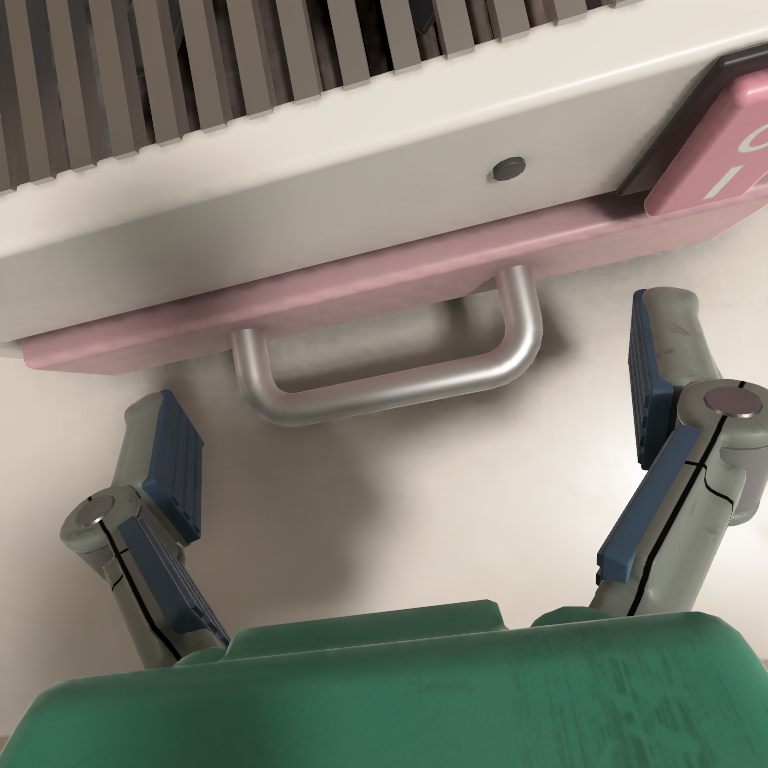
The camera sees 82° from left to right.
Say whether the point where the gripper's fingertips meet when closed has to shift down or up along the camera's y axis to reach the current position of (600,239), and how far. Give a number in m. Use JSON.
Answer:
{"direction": "up", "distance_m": 0.033}

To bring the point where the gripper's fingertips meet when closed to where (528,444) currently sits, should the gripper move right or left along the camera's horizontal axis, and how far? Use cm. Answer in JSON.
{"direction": "right", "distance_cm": 4.7}

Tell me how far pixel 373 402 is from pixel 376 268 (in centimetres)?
3.6

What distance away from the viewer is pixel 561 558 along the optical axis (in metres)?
0.151

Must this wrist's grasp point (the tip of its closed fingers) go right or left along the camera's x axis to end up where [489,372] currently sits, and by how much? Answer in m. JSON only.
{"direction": "right", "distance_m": 0.026}

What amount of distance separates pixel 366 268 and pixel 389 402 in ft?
0.120

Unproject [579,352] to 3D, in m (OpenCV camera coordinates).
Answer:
(0.067, -0.011, 0.152)

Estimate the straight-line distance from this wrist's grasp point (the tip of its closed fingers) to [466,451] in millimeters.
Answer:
48

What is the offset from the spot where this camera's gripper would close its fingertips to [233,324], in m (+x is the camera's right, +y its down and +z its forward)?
(-0.044, -0.014, -0.005)

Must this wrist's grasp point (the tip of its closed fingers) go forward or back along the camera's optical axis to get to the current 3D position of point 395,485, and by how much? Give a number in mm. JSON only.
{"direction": "forward", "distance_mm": 33}

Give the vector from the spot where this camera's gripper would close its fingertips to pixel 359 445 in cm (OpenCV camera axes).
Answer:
(-1.2, 2.5, 3.6)

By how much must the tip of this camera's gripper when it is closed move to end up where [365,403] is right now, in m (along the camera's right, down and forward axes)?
(-0.008, 0.008, -0.003)

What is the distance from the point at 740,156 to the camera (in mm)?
78

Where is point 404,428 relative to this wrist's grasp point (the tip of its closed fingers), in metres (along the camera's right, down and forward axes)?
(0.005, 0.019, 0.033)

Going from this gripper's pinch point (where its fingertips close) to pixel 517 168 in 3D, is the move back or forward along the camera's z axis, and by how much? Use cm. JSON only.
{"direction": "back", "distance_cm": 4.7}

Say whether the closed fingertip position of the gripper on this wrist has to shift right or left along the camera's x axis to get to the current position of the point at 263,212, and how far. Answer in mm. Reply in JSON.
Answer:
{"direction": "left", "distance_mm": 25}

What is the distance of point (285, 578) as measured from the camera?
16.5 cm

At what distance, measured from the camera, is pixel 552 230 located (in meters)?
0.107

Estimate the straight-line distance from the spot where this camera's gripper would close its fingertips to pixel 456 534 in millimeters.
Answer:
67

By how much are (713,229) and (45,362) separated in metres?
0.191
